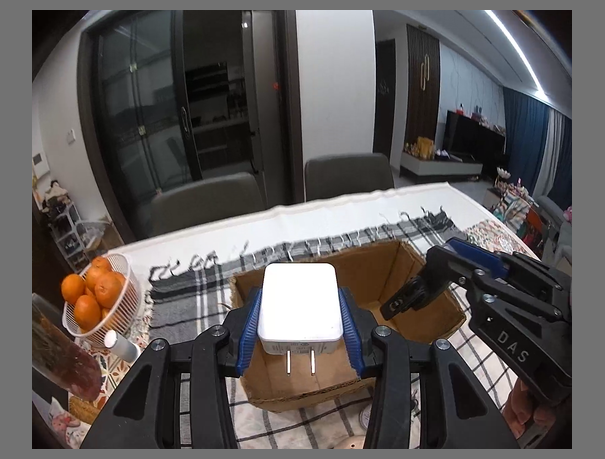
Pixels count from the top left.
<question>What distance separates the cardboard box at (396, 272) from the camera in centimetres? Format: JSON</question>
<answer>{"estimate_cm": 28.7}</answer>
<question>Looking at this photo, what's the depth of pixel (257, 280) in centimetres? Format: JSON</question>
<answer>{"estimate_cm": 23.6}</answer>
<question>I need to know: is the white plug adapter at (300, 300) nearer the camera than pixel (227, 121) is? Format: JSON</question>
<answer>{"estimate": true}</answer>
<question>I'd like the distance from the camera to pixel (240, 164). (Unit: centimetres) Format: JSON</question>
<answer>{"estimate_cm": 301.1}</answer>
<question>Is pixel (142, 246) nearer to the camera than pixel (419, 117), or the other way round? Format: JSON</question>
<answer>{"estimate": "pixel (142, 246)"}</answer>
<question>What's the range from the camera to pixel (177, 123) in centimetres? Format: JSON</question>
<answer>{"estimate_cm": 103.8}</answer>
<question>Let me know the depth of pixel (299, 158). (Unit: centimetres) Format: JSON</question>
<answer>{"estimate_cm": 137.0}</answer>
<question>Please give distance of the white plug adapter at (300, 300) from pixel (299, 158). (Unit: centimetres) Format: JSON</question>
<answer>{"estimate_cm": 139.7}</answer>
